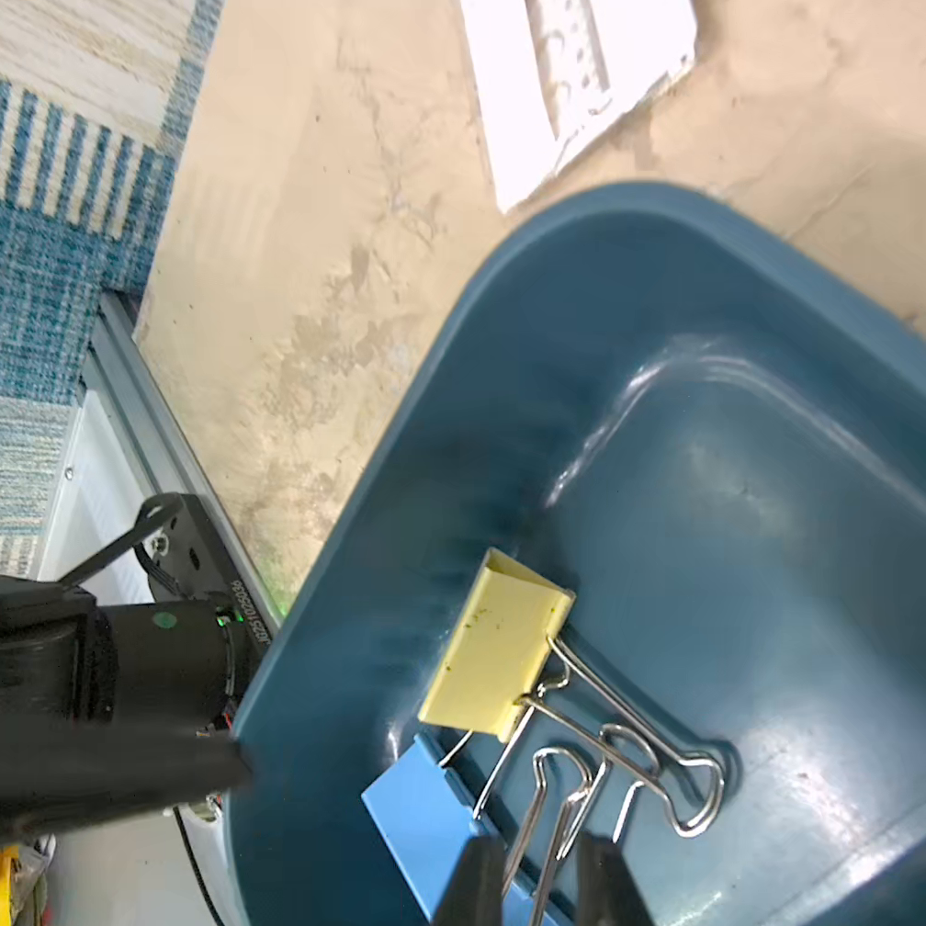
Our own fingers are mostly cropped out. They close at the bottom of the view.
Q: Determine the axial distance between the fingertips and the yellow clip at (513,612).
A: 9.5 cm
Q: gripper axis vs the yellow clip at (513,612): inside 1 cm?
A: no
